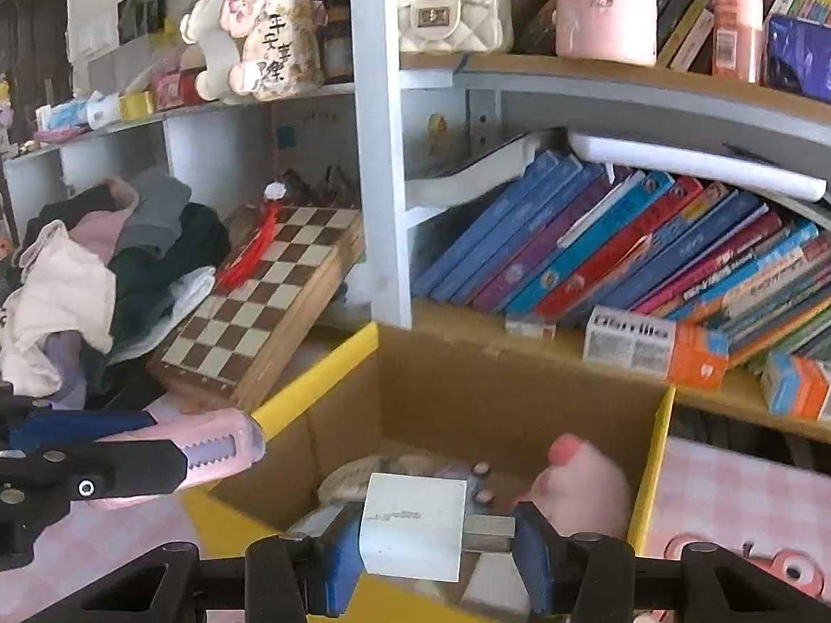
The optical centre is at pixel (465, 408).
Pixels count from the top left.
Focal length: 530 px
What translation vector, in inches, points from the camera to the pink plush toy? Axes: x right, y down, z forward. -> (3.5, 2.5, 12.2)
